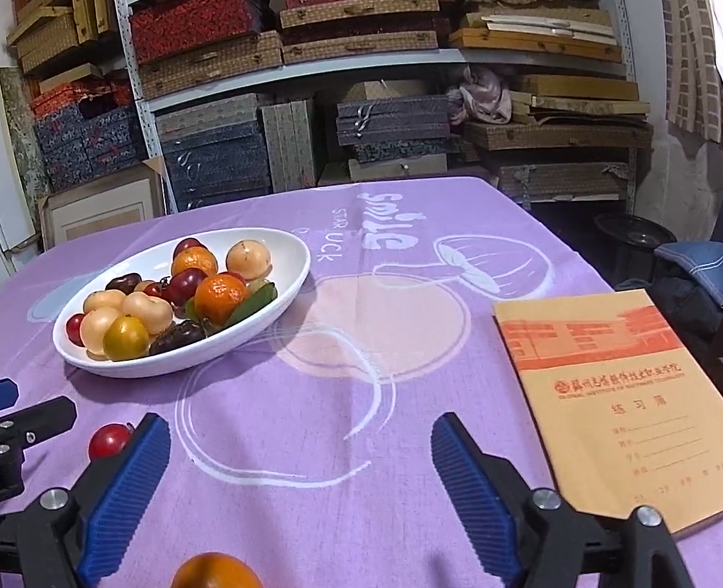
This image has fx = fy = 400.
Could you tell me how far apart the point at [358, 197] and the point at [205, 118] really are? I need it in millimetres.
981 millimeters
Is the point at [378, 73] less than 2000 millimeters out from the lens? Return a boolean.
True
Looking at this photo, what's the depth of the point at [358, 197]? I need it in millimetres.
646 millimeters
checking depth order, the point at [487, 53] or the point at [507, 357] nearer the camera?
The point at [507, 357]
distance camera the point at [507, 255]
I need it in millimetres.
413 millimeters
